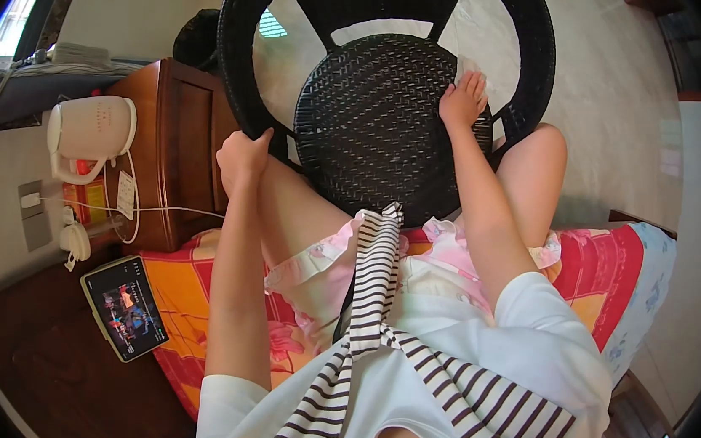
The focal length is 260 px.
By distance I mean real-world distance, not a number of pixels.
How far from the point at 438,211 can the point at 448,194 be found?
0.042m

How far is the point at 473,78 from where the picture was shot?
1.462ft

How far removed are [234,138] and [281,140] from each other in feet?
0.400

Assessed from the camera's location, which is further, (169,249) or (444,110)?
(169,249)

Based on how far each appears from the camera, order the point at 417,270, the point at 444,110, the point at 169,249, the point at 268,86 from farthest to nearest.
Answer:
the point at 268,86
the point at 169,249
the point at 444,110
the point at 417,270

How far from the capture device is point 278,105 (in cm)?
88.1

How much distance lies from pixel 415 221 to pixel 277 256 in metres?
0.293

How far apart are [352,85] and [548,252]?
1.637ft

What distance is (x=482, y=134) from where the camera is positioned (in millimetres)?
500

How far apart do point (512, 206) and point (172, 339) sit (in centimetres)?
92.0

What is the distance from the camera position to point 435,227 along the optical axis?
0.464 metres

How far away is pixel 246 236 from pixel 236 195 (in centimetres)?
6.7

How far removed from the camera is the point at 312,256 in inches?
15.47

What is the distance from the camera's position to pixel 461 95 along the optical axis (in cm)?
43.3

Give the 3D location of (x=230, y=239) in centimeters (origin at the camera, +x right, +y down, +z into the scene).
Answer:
(-15.1, 2.6, 30.2)

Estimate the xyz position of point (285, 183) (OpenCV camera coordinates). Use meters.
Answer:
(-0.110, -0.060, 0.426)

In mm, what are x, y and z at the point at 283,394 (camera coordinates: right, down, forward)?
(-63, 166, 199)

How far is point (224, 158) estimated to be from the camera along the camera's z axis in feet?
1.257

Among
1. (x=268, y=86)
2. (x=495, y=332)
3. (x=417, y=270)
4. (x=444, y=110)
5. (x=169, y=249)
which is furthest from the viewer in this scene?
(x=268, y=86)

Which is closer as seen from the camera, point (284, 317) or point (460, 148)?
point (460, 148)

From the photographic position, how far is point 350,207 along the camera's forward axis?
0.543 meters

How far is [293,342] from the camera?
0.546 m
